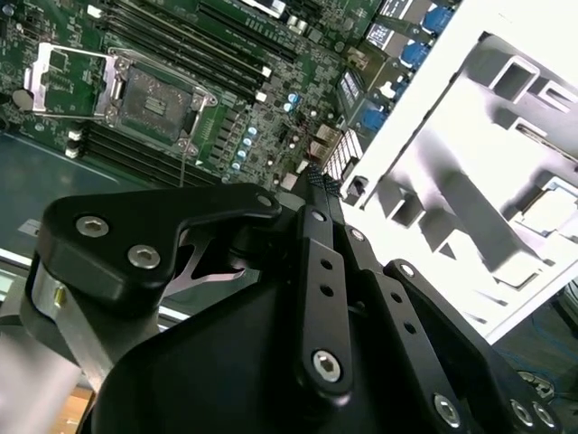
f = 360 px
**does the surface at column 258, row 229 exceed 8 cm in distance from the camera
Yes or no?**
Yes.

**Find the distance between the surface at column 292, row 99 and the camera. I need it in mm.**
322 mm.

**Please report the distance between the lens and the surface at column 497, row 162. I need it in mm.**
370 mm.

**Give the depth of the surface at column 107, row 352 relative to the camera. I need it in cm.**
6.5 cm.

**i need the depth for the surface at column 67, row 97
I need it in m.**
0.336 m.

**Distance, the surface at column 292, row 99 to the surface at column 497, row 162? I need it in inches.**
8.9 in.

